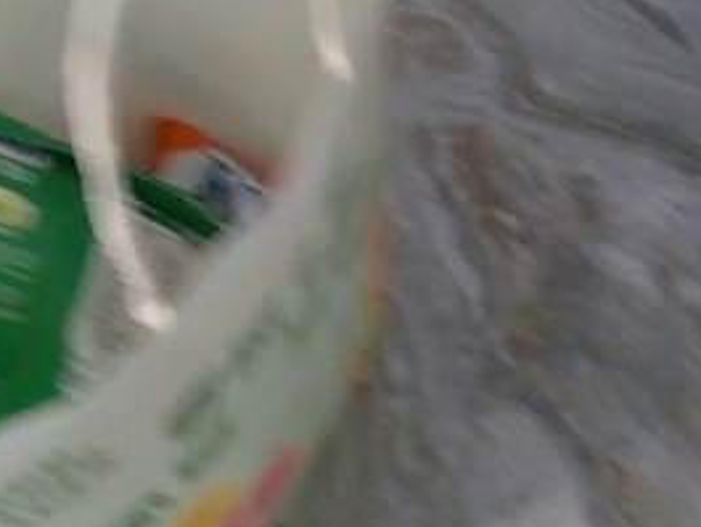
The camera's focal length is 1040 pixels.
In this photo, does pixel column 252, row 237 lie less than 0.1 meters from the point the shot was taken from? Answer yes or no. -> no
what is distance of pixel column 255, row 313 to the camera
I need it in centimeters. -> 24.0 centimeters
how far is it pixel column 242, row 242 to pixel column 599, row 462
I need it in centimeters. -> 28.6 centimeters
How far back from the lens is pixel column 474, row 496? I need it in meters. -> 0.445 meters
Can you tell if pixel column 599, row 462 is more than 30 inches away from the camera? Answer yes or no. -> no
